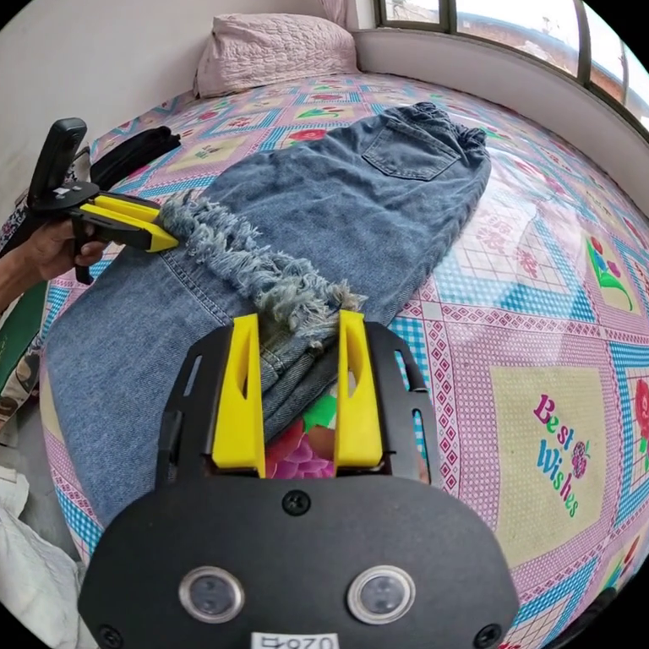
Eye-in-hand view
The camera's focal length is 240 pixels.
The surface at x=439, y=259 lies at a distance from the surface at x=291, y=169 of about ten inches.
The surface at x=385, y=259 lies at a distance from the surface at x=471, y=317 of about four inches.
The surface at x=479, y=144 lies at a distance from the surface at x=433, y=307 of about sixteen inches.
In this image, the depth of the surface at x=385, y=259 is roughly ten inches.
